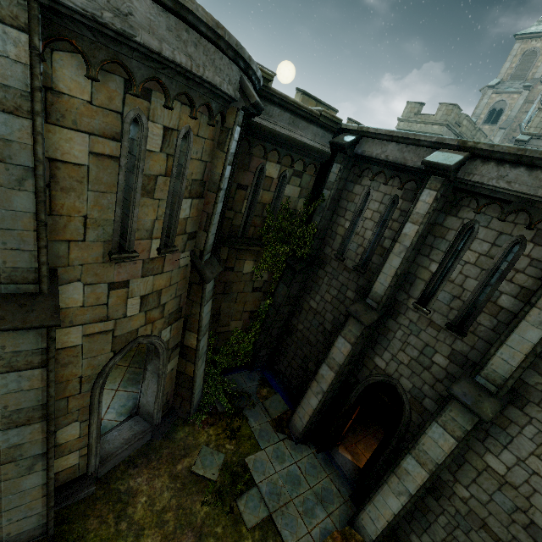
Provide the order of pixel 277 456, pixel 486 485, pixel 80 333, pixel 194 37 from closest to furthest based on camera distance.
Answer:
pixel 194 37, pixel 80 333, pixel 486 485, pixel 277 456

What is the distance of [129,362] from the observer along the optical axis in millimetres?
10625

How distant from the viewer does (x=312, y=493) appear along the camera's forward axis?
829 centimetres

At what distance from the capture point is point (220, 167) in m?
6.41

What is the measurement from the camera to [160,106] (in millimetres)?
4574

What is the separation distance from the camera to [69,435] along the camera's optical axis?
615 cm

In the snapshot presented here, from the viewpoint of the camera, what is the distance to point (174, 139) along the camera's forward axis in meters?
5.05

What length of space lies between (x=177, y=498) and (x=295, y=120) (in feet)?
37.3

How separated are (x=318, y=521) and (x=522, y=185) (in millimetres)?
9927

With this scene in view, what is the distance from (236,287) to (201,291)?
2.80m

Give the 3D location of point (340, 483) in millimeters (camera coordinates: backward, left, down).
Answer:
(-8820, -2274, 6905)

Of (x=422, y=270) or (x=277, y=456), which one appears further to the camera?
(x=277, y=456)

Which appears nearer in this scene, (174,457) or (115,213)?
(115,213)

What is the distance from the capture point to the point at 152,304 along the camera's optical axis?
645 cm

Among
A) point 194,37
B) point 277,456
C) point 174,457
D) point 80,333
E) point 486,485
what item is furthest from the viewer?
point 277,456

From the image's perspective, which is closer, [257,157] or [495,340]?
[495,340]

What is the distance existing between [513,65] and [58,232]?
175ft

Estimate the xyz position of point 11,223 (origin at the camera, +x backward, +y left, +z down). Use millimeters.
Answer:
(-3801, 3640, -659)

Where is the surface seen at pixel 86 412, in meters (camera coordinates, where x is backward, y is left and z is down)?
(-6.18, 4.20, 3.22)

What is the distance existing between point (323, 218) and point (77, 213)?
7.44 metres

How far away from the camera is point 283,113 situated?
26.6 ft

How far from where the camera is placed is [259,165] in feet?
28.1

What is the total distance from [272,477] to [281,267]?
278 inches
